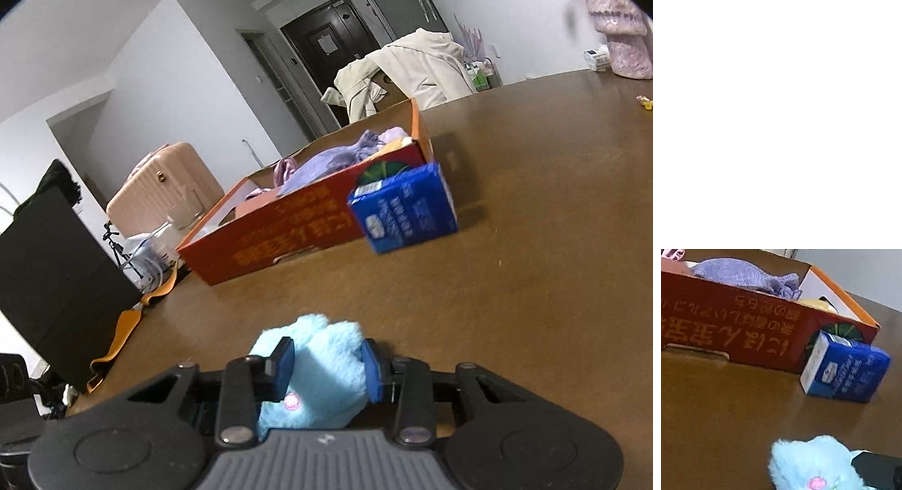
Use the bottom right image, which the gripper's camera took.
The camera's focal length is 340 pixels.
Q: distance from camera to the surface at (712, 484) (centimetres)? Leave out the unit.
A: 18.4
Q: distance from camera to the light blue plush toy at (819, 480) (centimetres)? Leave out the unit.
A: 15.8
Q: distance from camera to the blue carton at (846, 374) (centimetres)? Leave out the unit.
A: 30.4
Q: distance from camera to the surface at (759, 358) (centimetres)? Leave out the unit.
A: 31.5
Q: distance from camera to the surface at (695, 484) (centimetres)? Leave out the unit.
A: 18.0
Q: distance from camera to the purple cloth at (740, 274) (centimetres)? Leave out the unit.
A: 34.9
